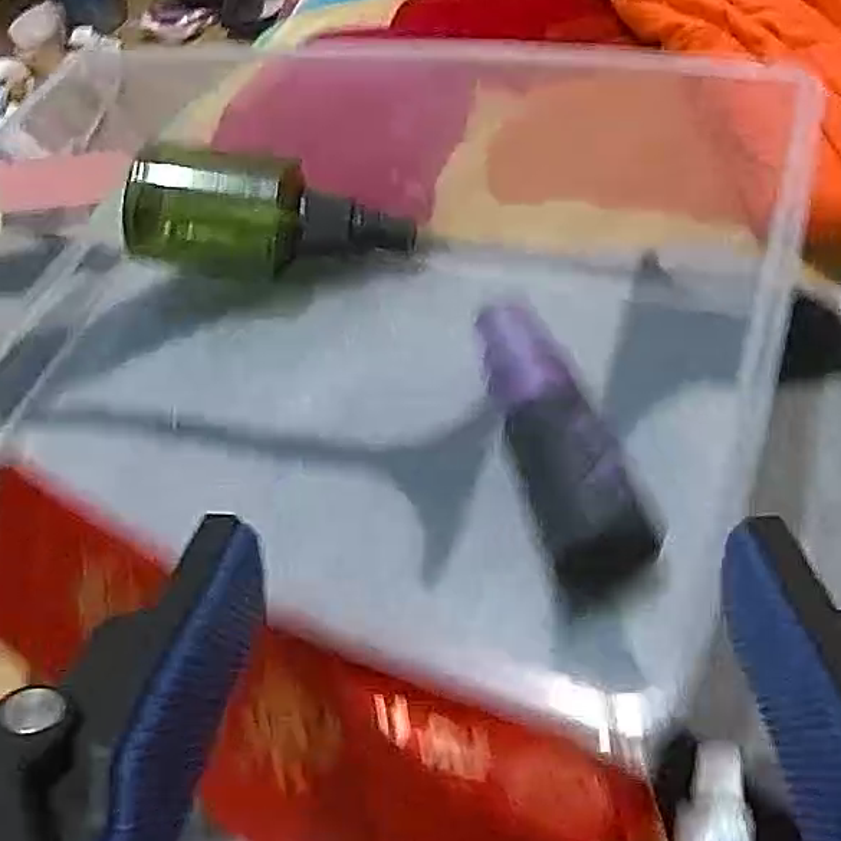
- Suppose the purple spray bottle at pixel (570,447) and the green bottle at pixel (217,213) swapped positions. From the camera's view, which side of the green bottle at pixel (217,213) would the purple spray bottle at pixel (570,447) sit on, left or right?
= left
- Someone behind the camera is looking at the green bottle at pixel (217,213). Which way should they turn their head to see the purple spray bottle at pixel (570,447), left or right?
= right
